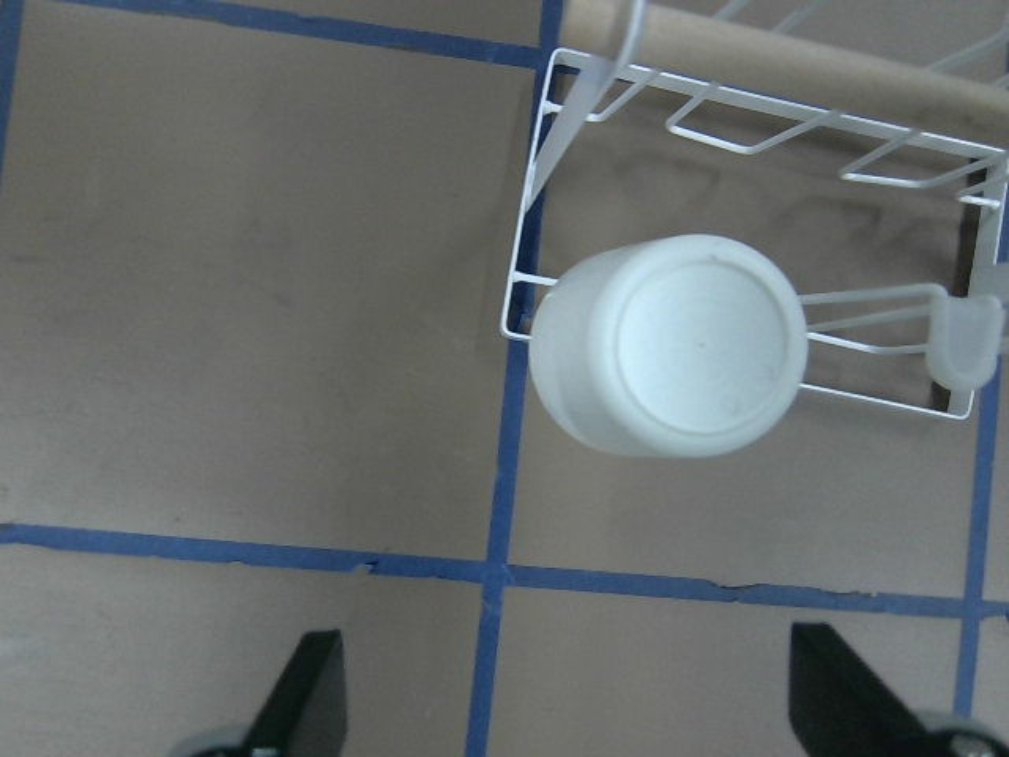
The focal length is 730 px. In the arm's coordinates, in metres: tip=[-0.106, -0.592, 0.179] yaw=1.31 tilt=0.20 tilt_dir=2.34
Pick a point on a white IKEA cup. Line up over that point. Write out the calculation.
White IKEA cup: at (669, 366)
Where the gripper would land: (495, 528)
Offset right in the picture ~ 0.031 m
Offset up in the picture ~ 0.061 m
Picture right, in the arm's axes = (cos(yaw), sin(yaw)) = (cos(1.31), sin(1.31)) = (0.258, 0.966)
Picture up, in the arm's axes = (-sin(yaw), cos(yaw)) = (-0.966, 0.258)
Move = offset right * picture right + offset up * picture up = 0.031 * (0.258, 0.966) + 0.061 * (-0.966, 0.258) = (-0.051, 0.046) m
Target = tip + move = (-0.106, -0.592) + (-0.051, 0.046) = (-0.157, -0.546) m
Length of the move = sqrt((-0.051)**2 + 0.046**2) = 0.069 m
Lined up before moving (within 0.02 m)? 0.069 >= 0.02, so no
